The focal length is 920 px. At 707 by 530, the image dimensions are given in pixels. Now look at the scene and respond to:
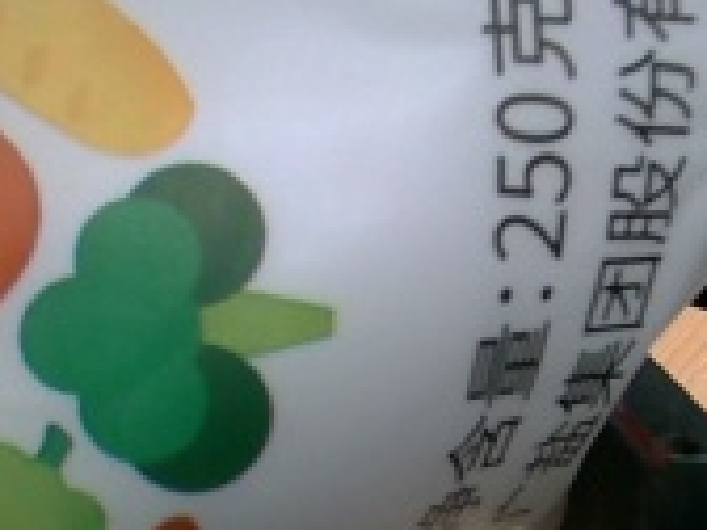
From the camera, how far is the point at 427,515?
7.0cm

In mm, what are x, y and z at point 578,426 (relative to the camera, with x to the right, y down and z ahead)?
(17, 12, 70)

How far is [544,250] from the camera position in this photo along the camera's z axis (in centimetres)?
6.2

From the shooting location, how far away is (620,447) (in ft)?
0.253

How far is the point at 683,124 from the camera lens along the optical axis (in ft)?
0.206

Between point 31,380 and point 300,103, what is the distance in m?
0.024

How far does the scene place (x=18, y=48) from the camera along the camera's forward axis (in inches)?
2.11

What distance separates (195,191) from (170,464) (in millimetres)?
18

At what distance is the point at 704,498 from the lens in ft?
0.244

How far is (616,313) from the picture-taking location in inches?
2.58

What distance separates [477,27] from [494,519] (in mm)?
39

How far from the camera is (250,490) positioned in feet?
0.203

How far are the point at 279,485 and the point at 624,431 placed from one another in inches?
1.26

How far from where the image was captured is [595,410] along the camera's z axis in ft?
0.229

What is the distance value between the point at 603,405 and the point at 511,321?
1.3 centimetres

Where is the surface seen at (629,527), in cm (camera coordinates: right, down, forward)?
(2.3, 2.2, 7.6)

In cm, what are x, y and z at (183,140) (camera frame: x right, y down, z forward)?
(-1.0, -0.7, 5.5)
